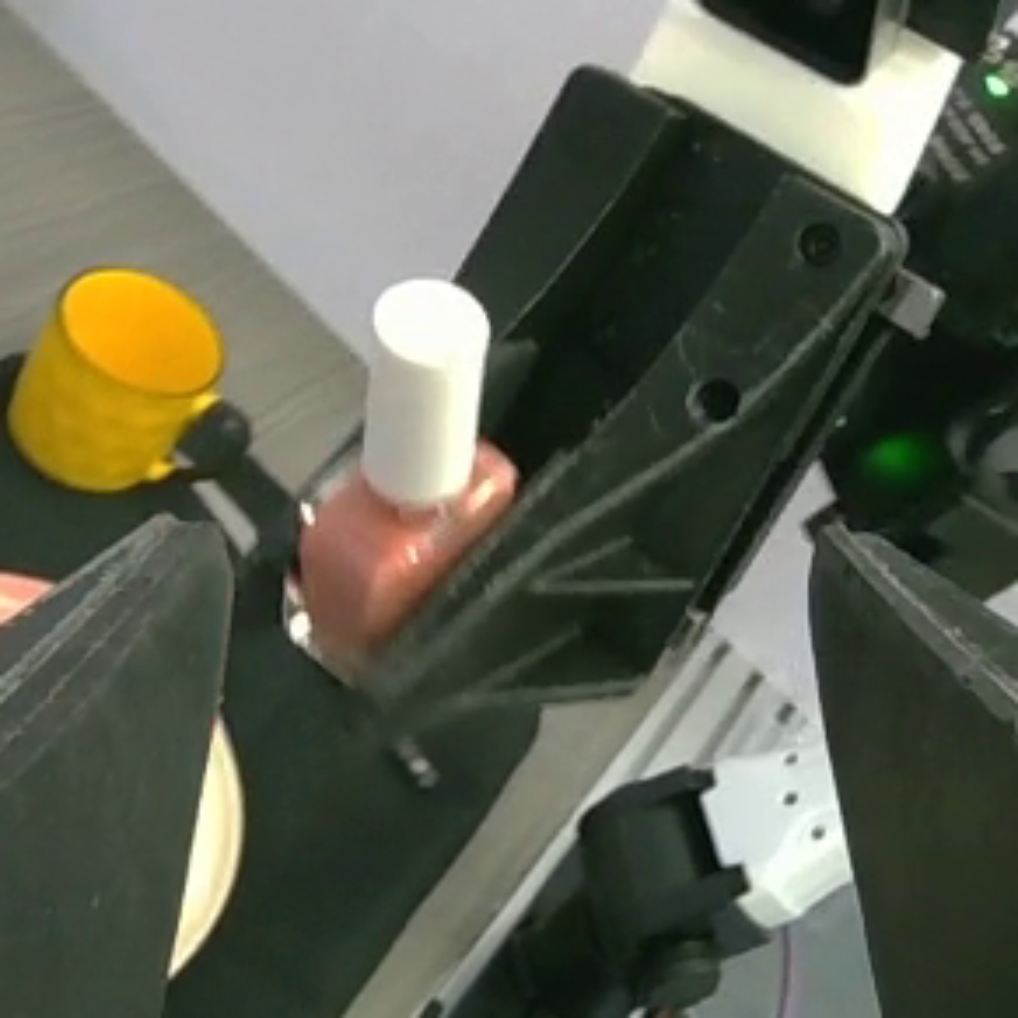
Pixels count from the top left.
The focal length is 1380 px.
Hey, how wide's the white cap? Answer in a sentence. The white cap measures 1.5 centimeters across.
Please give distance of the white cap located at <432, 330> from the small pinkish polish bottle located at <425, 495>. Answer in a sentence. The distance from the white cap located at <432, 330> to the small pinkish polish bottle located at <425, 495> is 2.6 centimeters.
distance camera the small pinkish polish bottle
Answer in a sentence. Measured from the camera, the small pinkish polish bottle is 19.8 centimeters away.
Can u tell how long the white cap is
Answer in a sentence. The overall length of the white cap works out to 3.3 centimeters.
